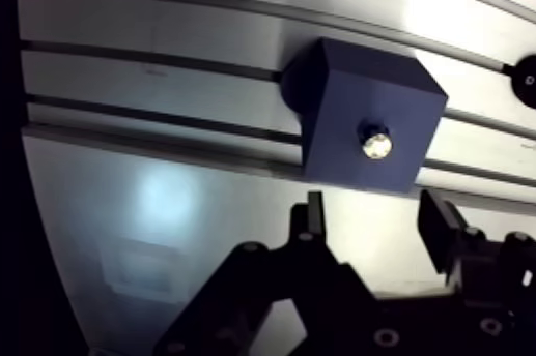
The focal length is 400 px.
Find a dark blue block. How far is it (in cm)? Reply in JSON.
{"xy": [363, 117], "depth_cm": 23.1}
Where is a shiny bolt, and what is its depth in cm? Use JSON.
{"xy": [375, 145], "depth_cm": 23.1}
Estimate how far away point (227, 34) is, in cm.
27.0
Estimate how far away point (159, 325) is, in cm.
44.8
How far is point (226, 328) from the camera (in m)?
0.10
